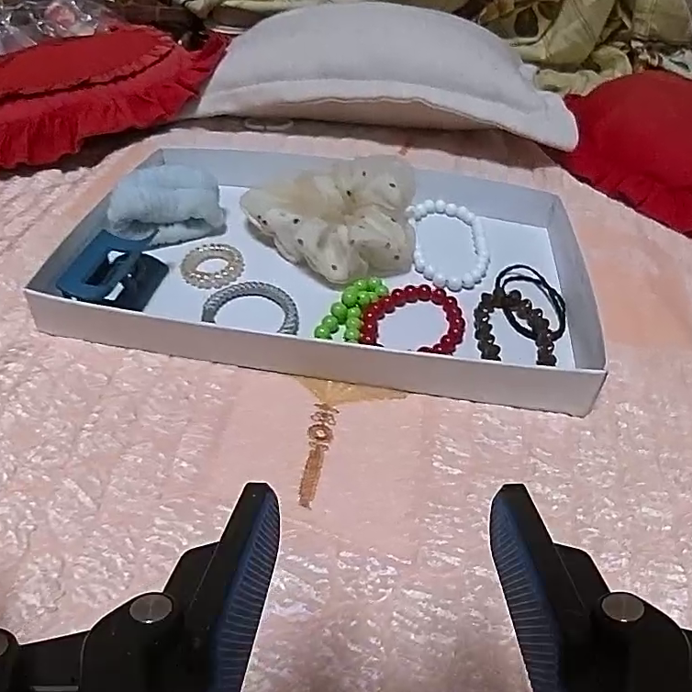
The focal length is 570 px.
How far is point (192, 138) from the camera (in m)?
0.52
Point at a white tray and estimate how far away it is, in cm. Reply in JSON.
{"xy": [297, 359], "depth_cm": 30.1}
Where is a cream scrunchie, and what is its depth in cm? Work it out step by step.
Location: (343, 224)
Edge pixels: (264, 240), (407, 209)
Apparent size = sqrt((407 - 264)**2 + (240 - 209)**2) = 146 px
Actual size ~ 10.2 cm
Distance from the camera = focal length * actual size / apparent size = 570 * 10.2 / 146 = 39.8 cm
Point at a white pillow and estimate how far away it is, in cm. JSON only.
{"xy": [389, 72], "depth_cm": 49.9}
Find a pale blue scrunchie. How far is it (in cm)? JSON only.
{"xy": [166, 198], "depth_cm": 36.7}
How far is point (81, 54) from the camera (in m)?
0.51
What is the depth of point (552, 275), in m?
0.40
